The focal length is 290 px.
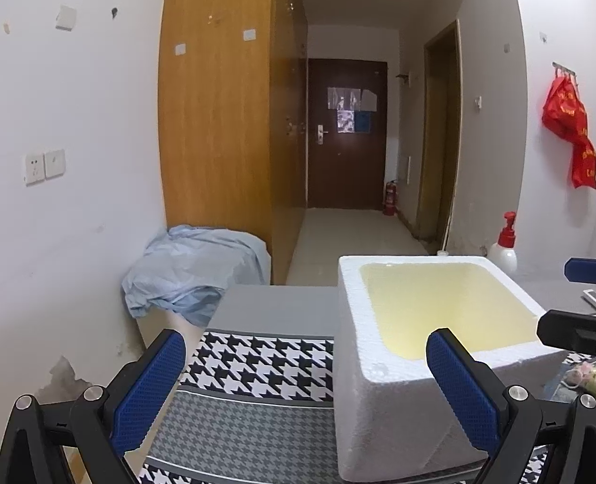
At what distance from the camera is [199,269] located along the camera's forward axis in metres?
1.146

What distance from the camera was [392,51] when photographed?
10.177 ft

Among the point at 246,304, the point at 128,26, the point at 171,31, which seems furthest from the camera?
the point at 171,31

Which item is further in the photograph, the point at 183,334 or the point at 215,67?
the point at 215,67

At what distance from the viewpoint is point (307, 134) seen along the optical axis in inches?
142.21

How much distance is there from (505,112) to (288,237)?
1.668 metres

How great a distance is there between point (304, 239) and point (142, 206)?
1.850 meters

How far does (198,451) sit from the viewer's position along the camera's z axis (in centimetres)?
23.3

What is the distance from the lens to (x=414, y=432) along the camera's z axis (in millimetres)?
161

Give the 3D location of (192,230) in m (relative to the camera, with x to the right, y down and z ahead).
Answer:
(-0.539, -0.059, 1.433)

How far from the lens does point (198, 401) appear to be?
29.9 cm

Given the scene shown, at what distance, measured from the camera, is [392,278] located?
0.293 metres

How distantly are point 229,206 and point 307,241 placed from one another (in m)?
1.480

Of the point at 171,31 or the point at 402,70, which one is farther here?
the point at 402,70

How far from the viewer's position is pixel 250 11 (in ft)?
3.467

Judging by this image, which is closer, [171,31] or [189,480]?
[189,480]

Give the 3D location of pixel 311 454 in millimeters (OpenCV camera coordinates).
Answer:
(12, 214, 238)

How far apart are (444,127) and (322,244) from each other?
1.657 metres

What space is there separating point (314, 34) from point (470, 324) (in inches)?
157.71

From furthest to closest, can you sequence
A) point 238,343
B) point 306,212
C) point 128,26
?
point 306,212 > point 128,26 > point 238,343

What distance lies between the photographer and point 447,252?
2.099 metres

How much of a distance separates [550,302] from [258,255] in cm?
118.7

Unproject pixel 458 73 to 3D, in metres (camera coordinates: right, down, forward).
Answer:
(1.183, -1.268, 1.672)
